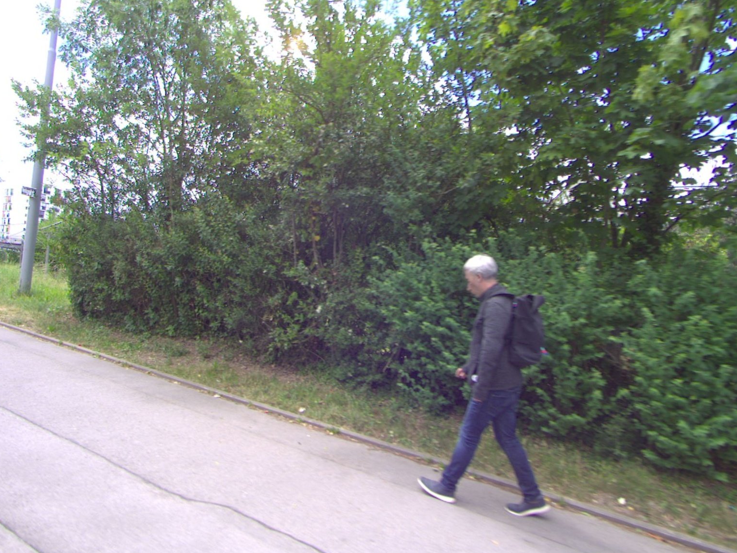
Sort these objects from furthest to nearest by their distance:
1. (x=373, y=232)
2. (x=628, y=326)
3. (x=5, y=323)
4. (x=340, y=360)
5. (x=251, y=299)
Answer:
(x=5, y=323) > (x=373, y=232) > (x=251, y=299) > (x=340, y=360) > (x=628, y=326)

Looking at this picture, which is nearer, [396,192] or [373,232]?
[396,192]

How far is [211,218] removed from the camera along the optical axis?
744 cm

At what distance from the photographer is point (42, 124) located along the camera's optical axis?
35.1ft

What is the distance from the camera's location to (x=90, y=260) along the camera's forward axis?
866 cm

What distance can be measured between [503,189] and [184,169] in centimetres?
567

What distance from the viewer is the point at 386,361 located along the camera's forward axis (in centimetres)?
585

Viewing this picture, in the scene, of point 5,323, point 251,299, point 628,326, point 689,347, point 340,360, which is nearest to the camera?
point 689,347

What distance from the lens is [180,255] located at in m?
7.56

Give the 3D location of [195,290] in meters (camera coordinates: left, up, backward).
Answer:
(2.94, -0.24, -7.95)

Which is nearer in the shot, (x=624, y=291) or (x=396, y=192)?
(x=624, y=291)

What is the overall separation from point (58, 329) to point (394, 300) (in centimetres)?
661

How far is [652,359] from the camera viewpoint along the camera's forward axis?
4444 mm

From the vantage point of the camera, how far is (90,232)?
9027 mm

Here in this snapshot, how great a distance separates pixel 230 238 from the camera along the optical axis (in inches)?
277

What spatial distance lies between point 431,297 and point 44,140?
28.3 ft

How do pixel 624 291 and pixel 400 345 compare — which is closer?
pixel 624 291

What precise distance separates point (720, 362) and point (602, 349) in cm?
100

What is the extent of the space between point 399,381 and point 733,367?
3.35m

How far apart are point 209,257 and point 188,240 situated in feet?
2.61

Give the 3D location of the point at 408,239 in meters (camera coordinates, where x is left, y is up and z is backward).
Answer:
(-0.48, 0.43, -5.95)

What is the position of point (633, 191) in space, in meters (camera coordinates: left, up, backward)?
(-2.38, 0.73, -4.45)

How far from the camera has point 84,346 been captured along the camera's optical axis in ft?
23.7
